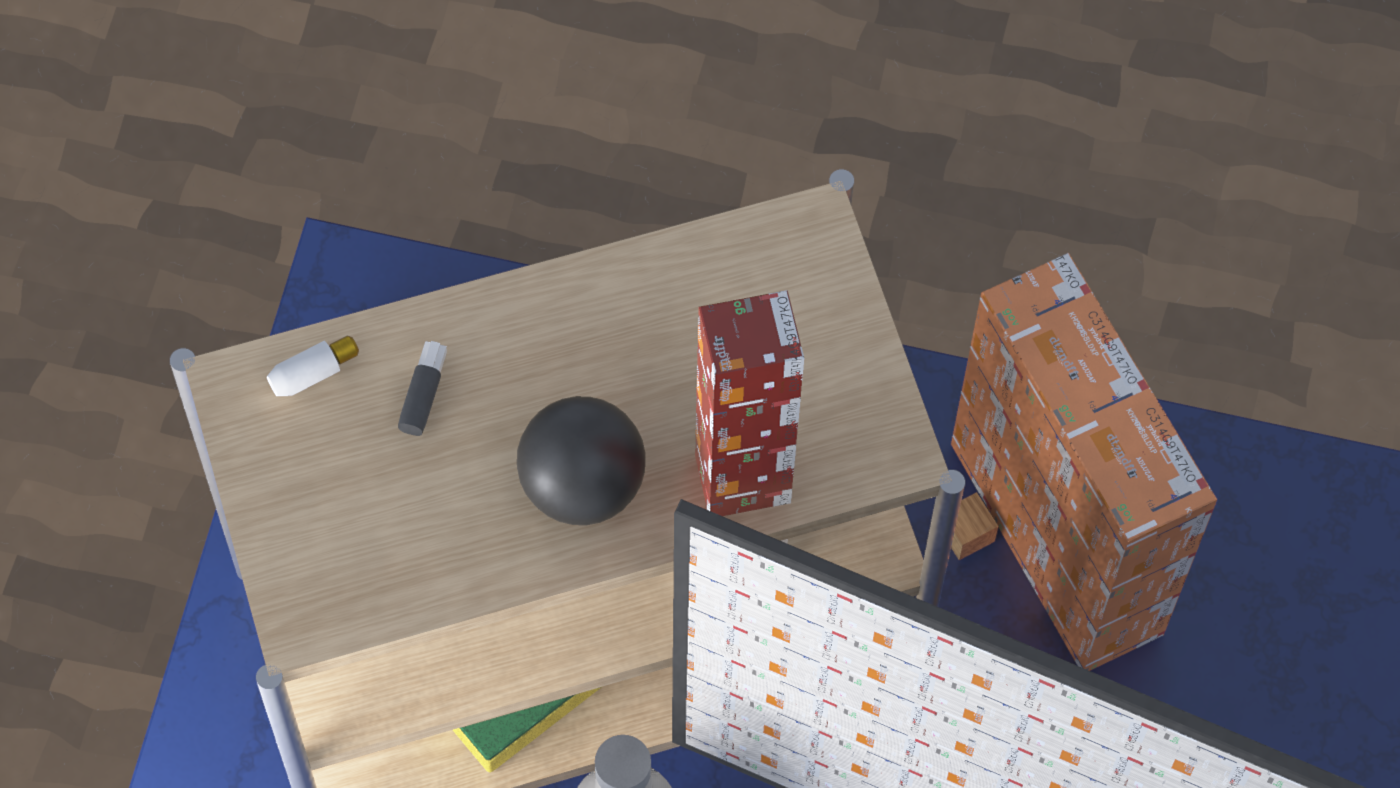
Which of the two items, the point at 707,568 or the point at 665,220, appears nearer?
the point at 707,568

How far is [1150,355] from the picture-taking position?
10.350ft

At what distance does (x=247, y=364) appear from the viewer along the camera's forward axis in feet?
5.988

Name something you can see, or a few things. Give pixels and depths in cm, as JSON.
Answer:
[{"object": "cube", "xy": [973, 527], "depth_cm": 210.3}]

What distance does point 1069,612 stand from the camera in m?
2.061

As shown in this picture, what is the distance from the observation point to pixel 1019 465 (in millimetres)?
2027

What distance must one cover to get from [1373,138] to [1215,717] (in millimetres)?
1288

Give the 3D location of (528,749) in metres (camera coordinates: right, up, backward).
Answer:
(-0.103, -0.213, -2.054)

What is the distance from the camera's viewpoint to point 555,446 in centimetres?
173.9

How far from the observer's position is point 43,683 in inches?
118.71

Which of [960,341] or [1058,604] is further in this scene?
[960,341]

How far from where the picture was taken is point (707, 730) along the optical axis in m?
1.932

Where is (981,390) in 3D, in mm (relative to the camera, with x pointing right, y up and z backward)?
(167, 2, -2035)

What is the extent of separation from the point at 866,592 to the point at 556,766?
46.0 centimetres

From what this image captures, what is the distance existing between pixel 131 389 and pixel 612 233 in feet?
1.530

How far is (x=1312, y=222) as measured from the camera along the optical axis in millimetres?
3212

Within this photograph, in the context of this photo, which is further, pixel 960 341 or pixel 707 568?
pixel 960 341

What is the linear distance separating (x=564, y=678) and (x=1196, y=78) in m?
1.536
